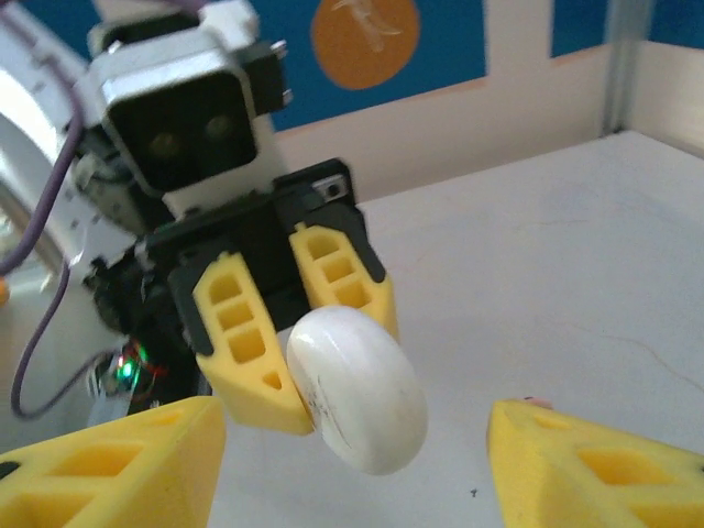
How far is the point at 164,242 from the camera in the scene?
0.540 feet

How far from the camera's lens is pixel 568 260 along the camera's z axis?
49.9 cm

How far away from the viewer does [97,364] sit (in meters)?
0.515

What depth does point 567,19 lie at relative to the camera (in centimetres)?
68.0

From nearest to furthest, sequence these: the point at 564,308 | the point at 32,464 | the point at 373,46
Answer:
1. the point at 32,464
2. the point at 564,308
3. the point at 373,46

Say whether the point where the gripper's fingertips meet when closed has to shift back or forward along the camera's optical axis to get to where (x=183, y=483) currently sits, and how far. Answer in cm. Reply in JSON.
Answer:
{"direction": "back", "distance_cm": 2.0}

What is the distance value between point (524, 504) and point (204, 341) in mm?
99

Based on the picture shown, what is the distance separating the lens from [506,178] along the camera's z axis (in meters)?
0.683

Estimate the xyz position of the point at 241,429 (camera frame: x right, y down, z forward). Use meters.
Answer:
(-0.102, 0.156, 0.405)

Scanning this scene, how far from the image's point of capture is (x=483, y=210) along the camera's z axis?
62.0 centimetres

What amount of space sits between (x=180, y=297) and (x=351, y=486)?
0.261 metres

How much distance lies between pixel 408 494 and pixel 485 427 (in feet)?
0.276

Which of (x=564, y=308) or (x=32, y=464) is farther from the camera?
(x=564, y=308)

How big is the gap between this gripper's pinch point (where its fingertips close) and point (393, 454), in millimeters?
22

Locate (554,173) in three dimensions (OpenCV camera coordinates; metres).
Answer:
(0.317, -0.140, 0.664)

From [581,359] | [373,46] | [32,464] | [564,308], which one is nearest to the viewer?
[32,464]

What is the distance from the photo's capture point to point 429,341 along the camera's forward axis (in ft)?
1.457

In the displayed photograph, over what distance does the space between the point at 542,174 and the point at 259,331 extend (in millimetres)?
645

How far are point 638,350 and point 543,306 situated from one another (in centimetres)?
9.3

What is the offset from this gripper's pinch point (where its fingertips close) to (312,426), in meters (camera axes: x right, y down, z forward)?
(-0.013, 0.015, 0.036)

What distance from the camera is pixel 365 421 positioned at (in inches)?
4.13

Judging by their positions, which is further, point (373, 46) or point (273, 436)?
point (373, 46)

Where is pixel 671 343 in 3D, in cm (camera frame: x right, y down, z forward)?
(28.7, 7.1, 38.1)

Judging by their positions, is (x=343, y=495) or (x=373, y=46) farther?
(x=373, y=46)

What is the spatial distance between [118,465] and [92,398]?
490 millimetres

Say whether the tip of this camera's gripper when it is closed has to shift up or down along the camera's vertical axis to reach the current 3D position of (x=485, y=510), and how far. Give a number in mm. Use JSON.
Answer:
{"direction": "down", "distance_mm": 142}

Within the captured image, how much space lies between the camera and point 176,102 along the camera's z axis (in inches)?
4.88
